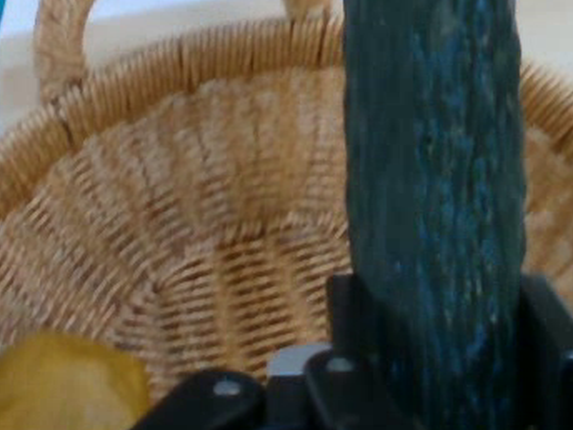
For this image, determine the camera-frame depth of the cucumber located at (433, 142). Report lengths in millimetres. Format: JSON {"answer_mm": 161}
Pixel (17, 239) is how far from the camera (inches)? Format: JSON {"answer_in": 14.1}
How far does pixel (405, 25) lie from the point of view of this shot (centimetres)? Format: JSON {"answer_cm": 16.0}
